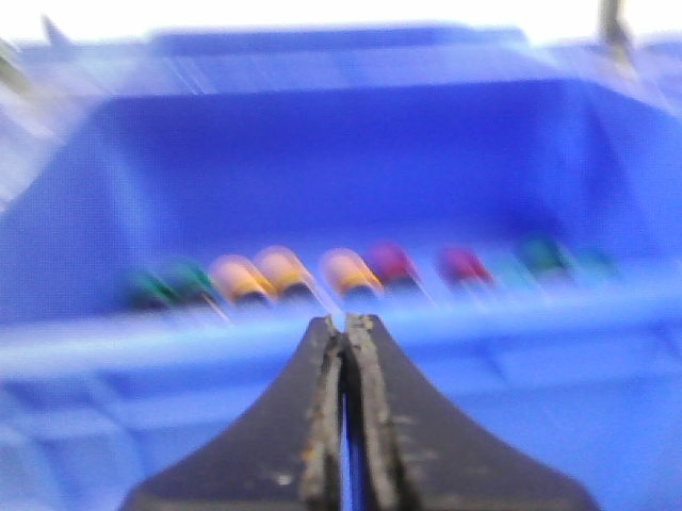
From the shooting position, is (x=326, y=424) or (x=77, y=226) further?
(x=77, y=226)

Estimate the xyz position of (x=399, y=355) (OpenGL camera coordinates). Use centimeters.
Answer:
(1.0, -2.1, -9.2)

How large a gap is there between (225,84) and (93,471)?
0.30 meters

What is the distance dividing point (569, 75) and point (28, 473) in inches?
18.27

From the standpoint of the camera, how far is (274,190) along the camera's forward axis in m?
0.47

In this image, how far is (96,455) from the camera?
0.19 m

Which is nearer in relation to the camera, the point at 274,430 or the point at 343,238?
the point at 274,430

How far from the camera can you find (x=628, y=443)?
8.97 inches

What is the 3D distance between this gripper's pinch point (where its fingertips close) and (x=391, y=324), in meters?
0.06

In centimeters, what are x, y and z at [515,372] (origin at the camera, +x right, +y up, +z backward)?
(6.4, -5.1, -19.5)

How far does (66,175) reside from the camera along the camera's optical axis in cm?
32.6

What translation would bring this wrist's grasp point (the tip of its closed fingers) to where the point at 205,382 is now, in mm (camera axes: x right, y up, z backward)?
(-45, -16, -59)

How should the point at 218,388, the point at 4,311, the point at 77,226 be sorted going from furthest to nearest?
1. the point at 77,226
2. the point at 4,311
3. the point at 218,388

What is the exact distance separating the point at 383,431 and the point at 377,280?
36.1 cm

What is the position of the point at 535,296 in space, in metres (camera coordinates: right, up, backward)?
(0.068, -0.022, -0.186)

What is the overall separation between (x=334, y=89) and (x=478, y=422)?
0.30 meters

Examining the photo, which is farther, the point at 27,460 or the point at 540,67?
the point at 540,67

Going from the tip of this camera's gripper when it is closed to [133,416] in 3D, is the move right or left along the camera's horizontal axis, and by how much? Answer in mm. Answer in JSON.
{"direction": "left", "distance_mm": 69}

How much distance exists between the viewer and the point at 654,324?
19.1 cm

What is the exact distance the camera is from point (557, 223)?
51.0cm

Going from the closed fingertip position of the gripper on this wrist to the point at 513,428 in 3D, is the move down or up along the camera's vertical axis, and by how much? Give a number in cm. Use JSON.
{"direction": "down", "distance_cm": 4.6}

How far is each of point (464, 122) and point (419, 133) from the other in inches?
1.59

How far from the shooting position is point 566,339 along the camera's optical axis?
189 mm

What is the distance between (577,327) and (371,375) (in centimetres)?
12.7

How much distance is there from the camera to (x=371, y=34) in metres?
0.72

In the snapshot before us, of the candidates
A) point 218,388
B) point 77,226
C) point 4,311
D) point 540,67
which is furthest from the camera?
point 540,67

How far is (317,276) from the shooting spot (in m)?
0.48
